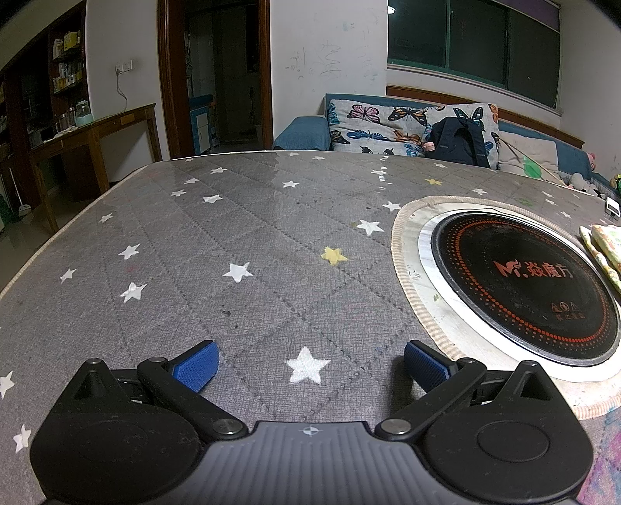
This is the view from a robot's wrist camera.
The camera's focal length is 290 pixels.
The distance from the camera to the surface at x=205, y=146 is 254cm.
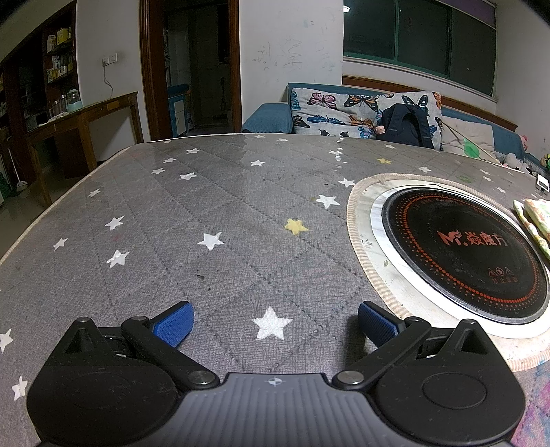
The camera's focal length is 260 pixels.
The distance from the camera to the surface at x=273, y=43 is 135cm.
